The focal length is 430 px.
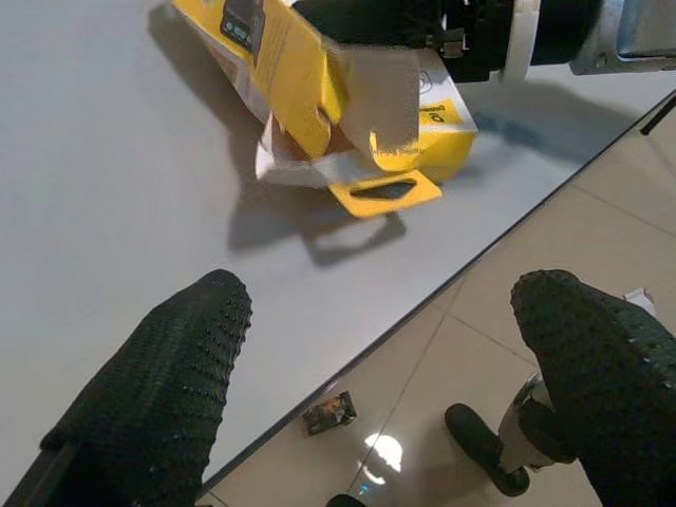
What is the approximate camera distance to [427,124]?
0.559ft

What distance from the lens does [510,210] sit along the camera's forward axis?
0.708 feet

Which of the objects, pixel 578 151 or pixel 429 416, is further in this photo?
pixel 429 416

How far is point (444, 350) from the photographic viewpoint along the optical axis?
2.913ft

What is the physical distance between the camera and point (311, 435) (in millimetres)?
801

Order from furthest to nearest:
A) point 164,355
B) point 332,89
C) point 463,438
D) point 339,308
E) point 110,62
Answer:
point 463,438 > point 110,62 > point 339,308 > point 332,89 > point 164,355

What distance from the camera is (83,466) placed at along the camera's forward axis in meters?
0.06

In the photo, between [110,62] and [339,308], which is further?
[110,62]

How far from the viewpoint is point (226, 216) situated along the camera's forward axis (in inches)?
7.55

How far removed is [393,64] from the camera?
0.13 metres

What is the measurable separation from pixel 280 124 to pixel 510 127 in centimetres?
14.1

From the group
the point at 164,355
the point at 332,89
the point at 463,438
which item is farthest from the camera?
the point at 463,438

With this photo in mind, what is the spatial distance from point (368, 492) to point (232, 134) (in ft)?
2.48

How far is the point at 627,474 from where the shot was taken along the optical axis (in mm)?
64

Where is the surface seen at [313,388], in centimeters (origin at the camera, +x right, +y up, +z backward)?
(-1.1, -5.1, -16.3)

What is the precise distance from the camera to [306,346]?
0.559 feet

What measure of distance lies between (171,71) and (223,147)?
6.0 centimetres

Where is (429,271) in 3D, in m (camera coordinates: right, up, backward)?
(0.040, -0.008, -0.194)

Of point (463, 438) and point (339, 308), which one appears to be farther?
point (463, 438)

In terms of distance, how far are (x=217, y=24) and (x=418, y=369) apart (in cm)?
78.3

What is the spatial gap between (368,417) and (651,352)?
816mm

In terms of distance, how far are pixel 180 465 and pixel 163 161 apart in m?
0.17

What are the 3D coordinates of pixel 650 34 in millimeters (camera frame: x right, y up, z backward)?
(136, 96, -187)
